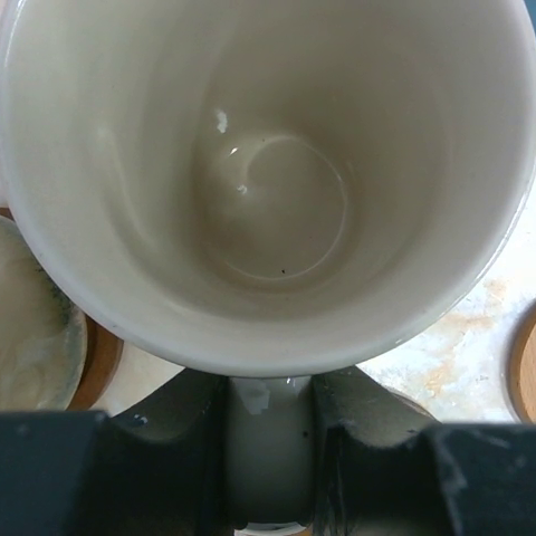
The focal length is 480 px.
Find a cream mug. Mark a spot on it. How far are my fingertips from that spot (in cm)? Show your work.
Where the fingertips would meet: pixel (272, 330), depth ≈ 14.9 cm
Cream mug: pixel (276, 239), depth ≈ 17.2 cm
Forward = object depth - fingertip depth = 17.2 - 14.9 = 2.3 cm
Right of the fingertips ≈ 0.1 cm
Down from the fingertips ≈ -2.9 cm
Straight-line distance = √(forward² + right² + down²) = √(2.3² + 0.1² + (-2.9)²) = 3.7 cm
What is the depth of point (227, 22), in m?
0.12
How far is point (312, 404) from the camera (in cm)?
9.7
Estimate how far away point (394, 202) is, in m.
0.13
